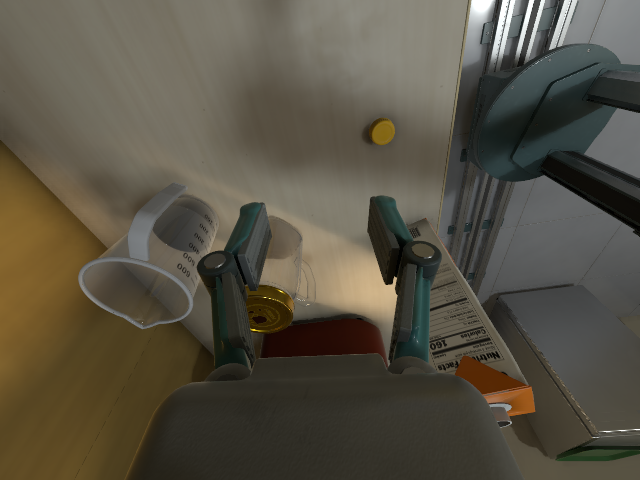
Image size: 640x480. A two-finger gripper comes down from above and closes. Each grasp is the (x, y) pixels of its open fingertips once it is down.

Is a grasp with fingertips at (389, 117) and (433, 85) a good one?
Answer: No

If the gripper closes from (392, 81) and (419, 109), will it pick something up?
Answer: No

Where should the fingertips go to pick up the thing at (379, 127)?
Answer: [[362, 145], [400, 113]]

